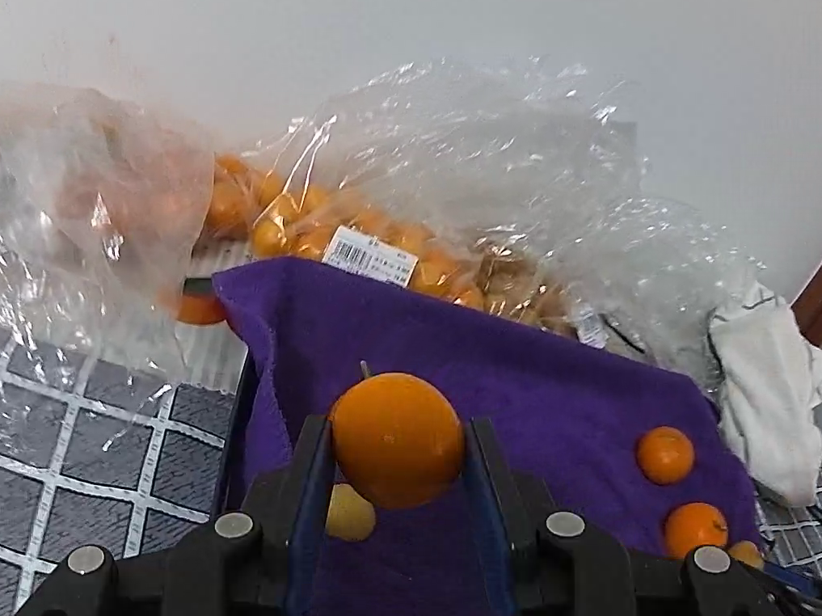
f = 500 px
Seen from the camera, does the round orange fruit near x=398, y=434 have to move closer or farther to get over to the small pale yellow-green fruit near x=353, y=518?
Farther.
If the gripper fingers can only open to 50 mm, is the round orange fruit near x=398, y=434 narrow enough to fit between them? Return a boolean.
True
